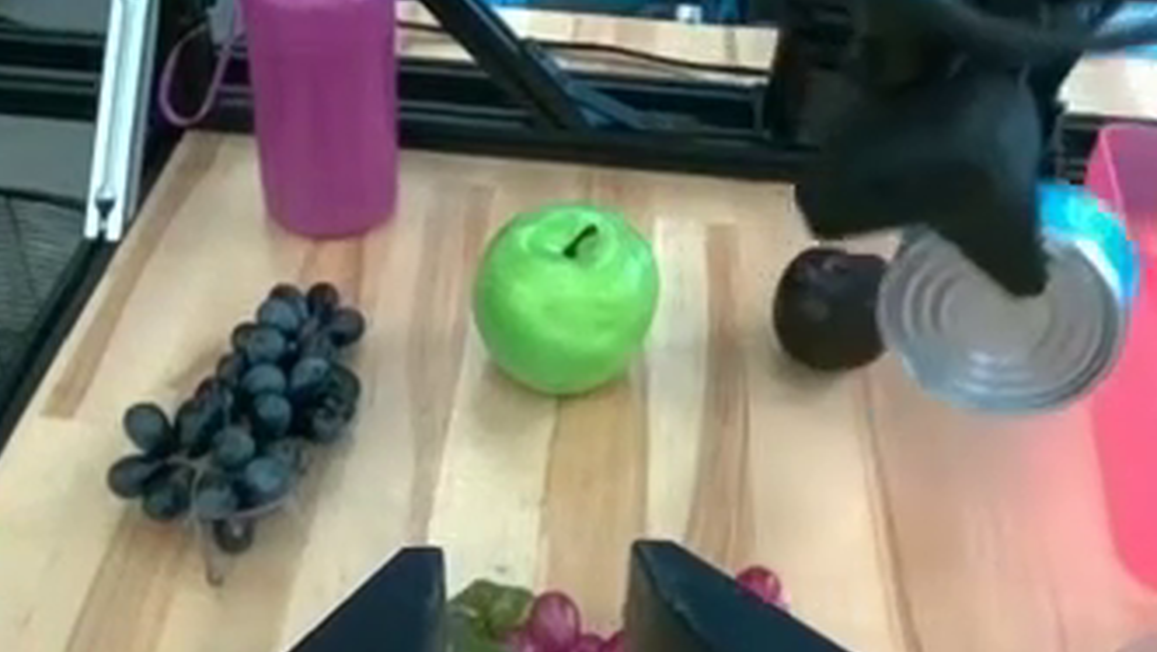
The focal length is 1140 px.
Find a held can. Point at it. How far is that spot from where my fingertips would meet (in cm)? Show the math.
Where the fingertips would meet: pixel (561, 607), depth ≈ 10.9 cm
Held can: pixel (1012, 315), depth ≈ 38.6 cm
Forward = object depth - fingertip depth = 38.6 - 10.9 = 27.7 cm
Right of the fingertips ≈ 18.1 cm
Down from the fingertips ≈ -5.2 cm
Total distance = √(forward² + right² + down²) = √(27.7² + 18.1² + (-5.2)²) = 33.5 cm
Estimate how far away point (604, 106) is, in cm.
63.8
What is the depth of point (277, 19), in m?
0.51
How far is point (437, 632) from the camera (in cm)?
8.9
